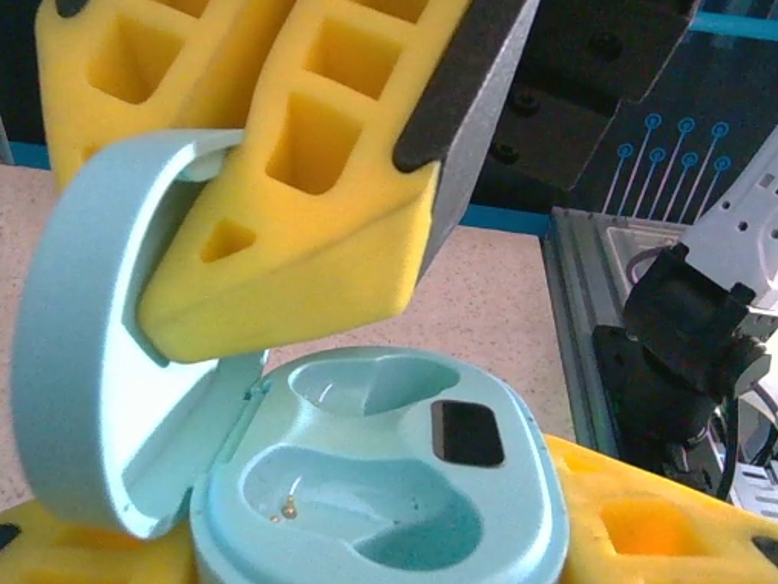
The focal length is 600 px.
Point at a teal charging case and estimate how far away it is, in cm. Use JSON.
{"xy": [354, 482], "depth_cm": 6.5}
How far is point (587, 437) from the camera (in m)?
0.454
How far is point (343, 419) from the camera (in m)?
0.073
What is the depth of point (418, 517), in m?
0.062
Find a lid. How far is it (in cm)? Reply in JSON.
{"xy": [106, 477], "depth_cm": 4.8}
